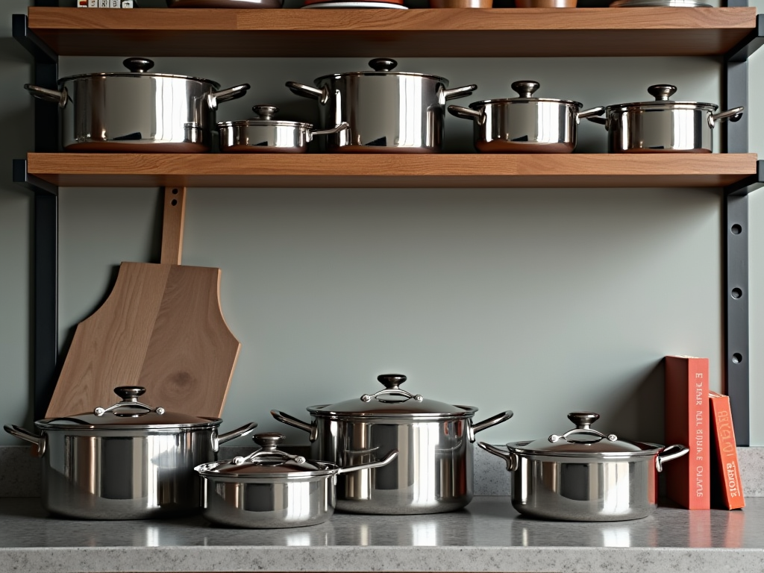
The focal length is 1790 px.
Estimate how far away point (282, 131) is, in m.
2.565
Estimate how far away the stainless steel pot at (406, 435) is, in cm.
253.2
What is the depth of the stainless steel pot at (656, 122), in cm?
256.7
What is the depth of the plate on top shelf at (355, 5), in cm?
260.5
